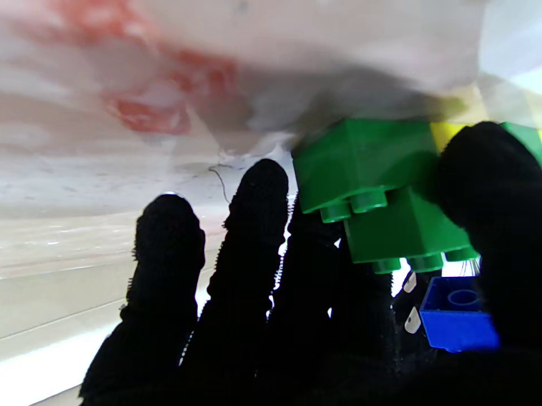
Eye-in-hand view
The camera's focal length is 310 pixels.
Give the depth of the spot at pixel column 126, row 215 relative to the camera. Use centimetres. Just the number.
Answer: 15.1
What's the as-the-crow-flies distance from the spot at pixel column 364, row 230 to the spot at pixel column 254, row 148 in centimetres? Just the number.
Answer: 4.1
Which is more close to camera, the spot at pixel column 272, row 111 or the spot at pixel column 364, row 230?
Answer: spot at pixel column 272, row 111
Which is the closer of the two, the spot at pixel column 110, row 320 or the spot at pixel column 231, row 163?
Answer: spot at pixel column 231, row 163
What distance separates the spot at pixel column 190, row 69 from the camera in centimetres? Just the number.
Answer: 5.2
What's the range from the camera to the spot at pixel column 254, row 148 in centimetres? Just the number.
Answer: 9.1
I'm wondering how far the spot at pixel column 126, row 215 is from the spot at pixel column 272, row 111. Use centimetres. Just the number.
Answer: 11.0
